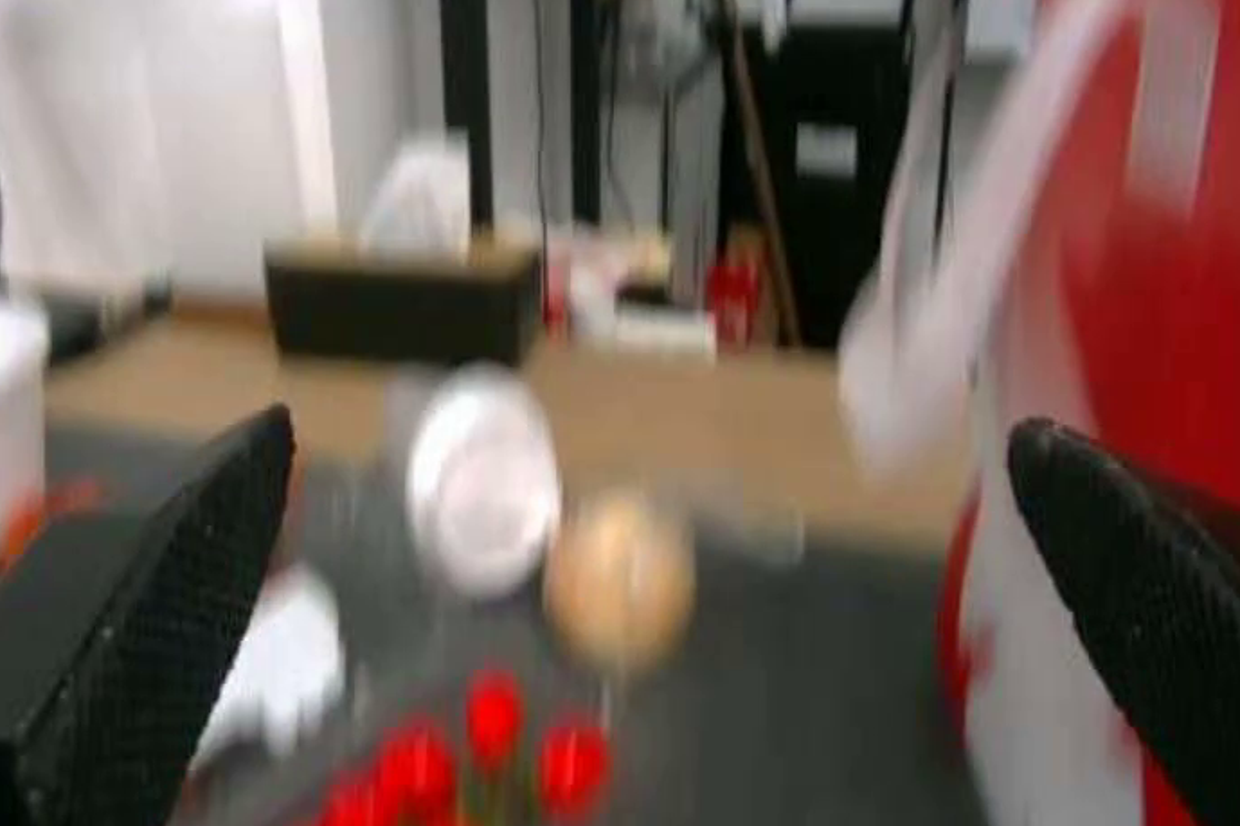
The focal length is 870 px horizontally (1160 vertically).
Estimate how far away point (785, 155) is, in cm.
273.4
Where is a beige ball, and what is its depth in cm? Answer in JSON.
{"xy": [621, 569], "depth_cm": 43.7}
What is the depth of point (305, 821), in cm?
35.5
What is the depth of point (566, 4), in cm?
136.9
